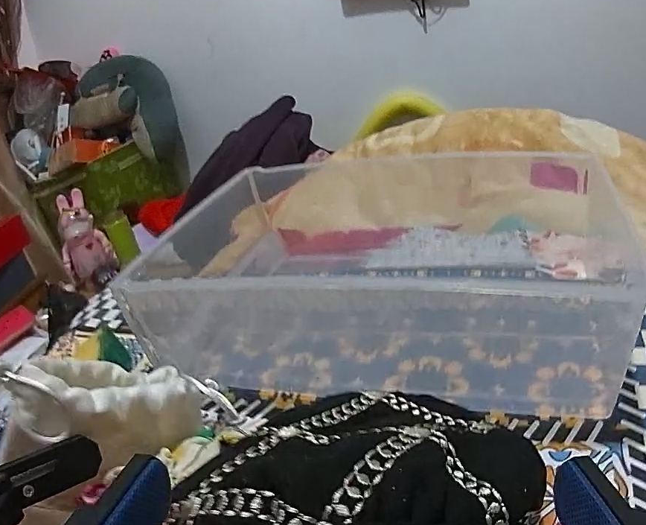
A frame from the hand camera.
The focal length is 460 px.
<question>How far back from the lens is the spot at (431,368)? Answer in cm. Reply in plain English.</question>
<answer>Measured from the camera, the spot at (431,368) is 18.8 centimeters away.</answer>
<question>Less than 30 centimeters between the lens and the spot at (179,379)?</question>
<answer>yes</answer>
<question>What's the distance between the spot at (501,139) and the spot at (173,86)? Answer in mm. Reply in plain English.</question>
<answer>The distance of the spot at (501,139) from the spot at (173,86) is about 1428 millimeters.</answer>
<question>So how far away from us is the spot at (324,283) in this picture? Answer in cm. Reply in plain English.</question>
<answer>The distance from the camera to the spot at (324,283) is 18.3 centimeters.</answer>
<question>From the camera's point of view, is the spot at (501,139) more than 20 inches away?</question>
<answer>yes</answer>
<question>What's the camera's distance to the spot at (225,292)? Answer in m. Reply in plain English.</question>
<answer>The depth of the spot at (225,292) is 0.202 meters.</answer>
